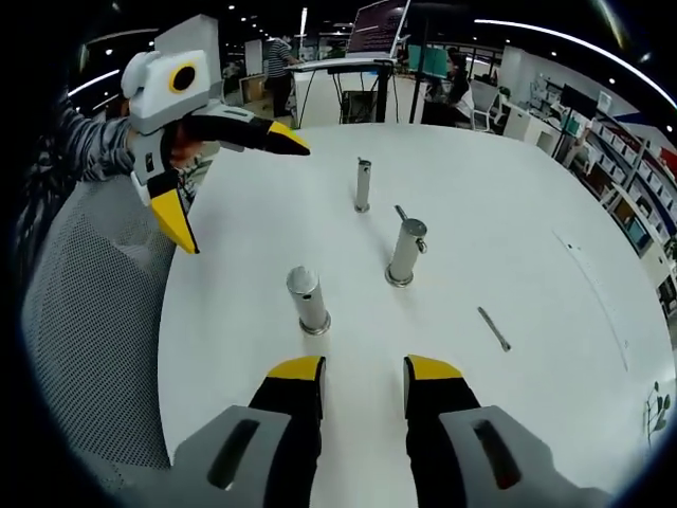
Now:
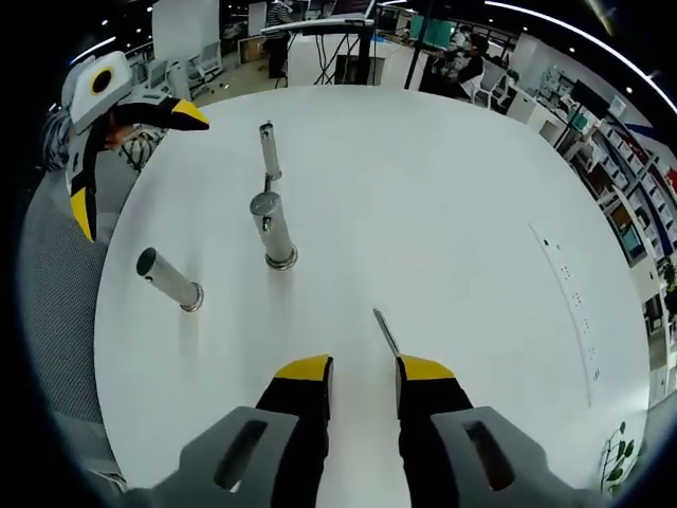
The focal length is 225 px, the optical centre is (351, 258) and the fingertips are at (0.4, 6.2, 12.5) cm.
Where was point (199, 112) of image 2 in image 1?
[296, 137]
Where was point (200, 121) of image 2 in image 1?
[301, 145]
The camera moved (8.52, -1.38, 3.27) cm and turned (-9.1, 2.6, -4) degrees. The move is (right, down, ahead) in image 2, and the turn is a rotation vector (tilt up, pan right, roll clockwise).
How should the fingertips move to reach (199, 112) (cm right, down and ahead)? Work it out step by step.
Match in image 1: (296, 137)
Lens distortion: too large to triangulate
Depth by eye ≈ 14.1 cm
Right of the camera ≈ -14.5 cm
Down from the camera ≈ -13.9 cm
From the fingertips = (right, down, depth) − fingertips = (-14.5, -13.9, 14.1) − (0.4, 6.2, 12.5) = (-14.9, -20.1, 1.6) cm
If I closed now, would that point be between the fingertips? no
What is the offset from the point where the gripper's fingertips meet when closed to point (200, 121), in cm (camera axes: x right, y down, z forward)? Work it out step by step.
Match in image 1: (301, 145)
Lens distortion: too large to triangulate
Depth by eye ≈ 14.2 cm
Right of the camera ≈ -14.0 cm
Down from the camera ≈ -12.7 cm
From the fingertips = (right, down, depth) − fingertips = (-14.0, -12.7, 14.2) − (0.4, 6.2, 12.5) = (-14.4, -18.9, 1.7) cm
If I closed now, would that point be between the fingertips? no
